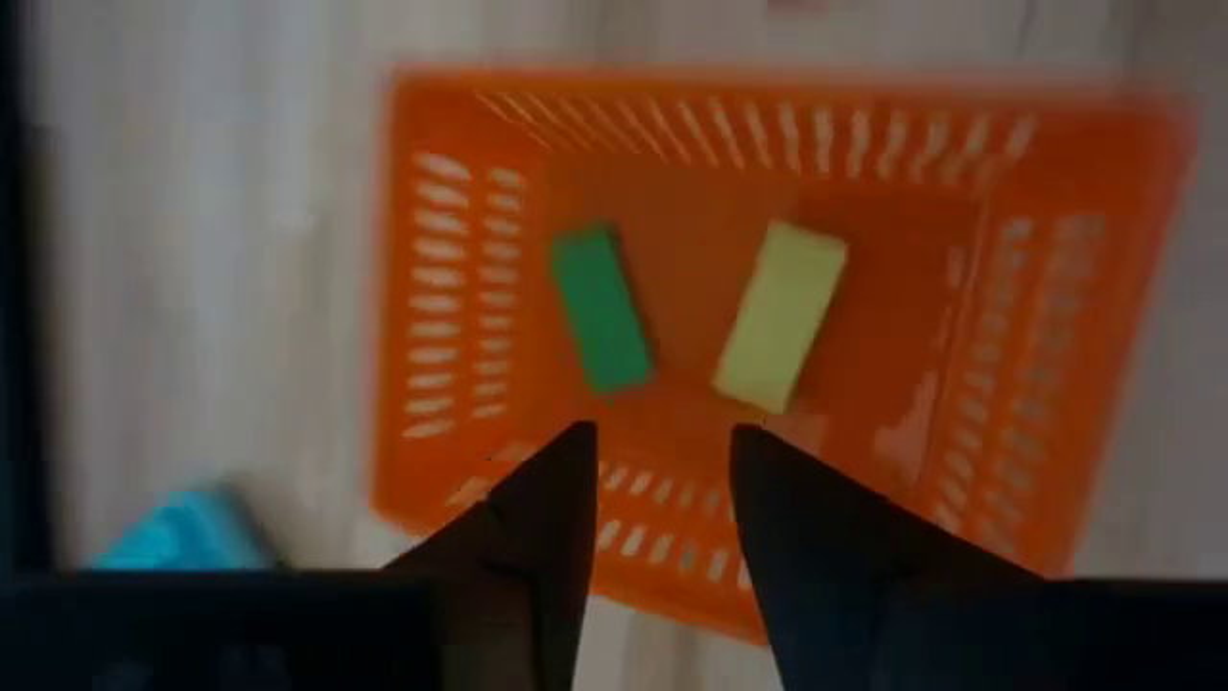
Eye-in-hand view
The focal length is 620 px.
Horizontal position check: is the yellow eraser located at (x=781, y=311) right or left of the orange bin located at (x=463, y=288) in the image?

right

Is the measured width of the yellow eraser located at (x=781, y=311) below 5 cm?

yes

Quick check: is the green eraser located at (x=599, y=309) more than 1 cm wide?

yes

